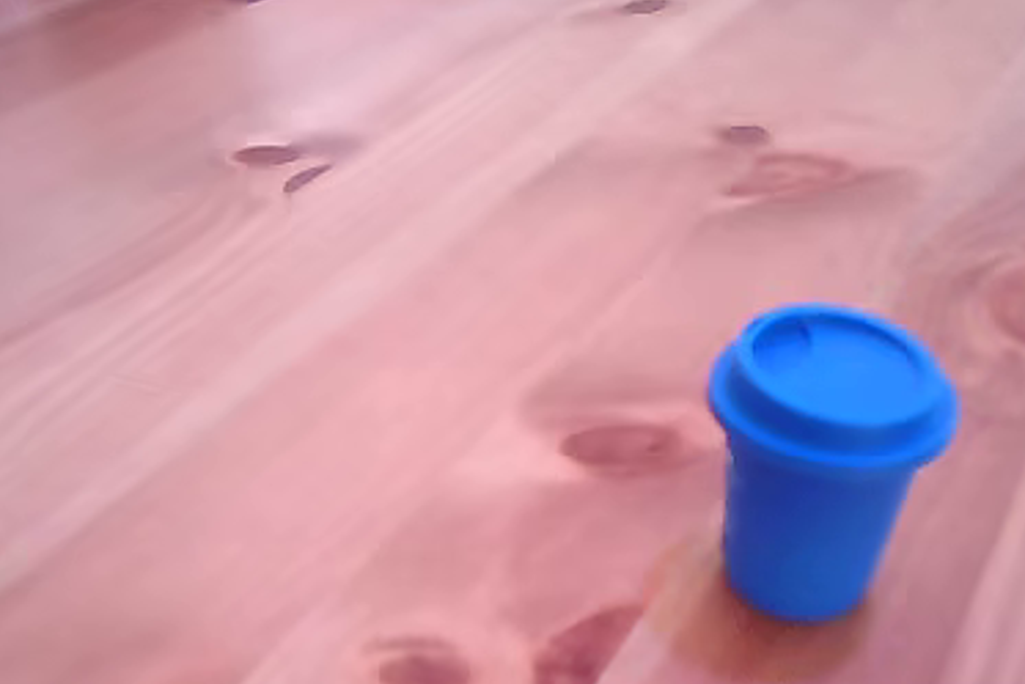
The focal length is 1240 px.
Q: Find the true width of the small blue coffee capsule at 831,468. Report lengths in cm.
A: About 3.2 cm.
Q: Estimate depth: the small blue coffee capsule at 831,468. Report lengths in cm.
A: About 17.3 cm.
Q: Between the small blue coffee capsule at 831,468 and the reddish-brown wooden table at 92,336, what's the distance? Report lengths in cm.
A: About 16.2 cm.
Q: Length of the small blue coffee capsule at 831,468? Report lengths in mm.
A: About 48 mm.
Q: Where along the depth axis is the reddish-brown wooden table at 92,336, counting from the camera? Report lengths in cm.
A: About 25.7 cm.
